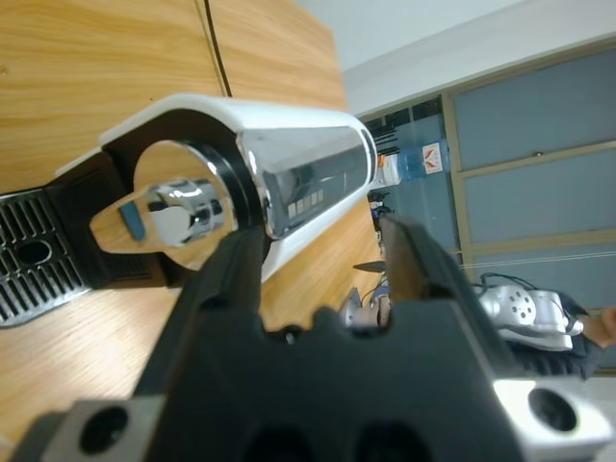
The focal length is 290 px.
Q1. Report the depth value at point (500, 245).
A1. 215.8 cm

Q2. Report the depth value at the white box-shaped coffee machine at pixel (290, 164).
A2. 13.9 cm

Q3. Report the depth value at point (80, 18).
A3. 24.8 cm

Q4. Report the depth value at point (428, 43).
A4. 177.8 cm

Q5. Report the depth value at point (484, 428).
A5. 4.0 cm

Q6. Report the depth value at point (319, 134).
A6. 17.6 cm

